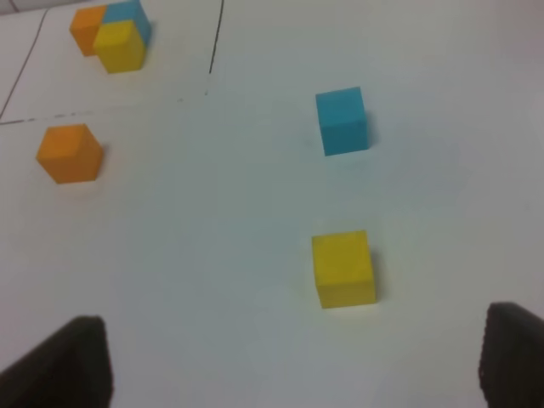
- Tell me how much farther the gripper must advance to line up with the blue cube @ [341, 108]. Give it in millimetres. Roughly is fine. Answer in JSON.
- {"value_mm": 329}
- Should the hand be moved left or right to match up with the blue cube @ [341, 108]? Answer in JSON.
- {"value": "right"}
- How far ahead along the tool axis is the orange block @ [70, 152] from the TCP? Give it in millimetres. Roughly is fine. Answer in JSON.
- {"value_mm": 346}
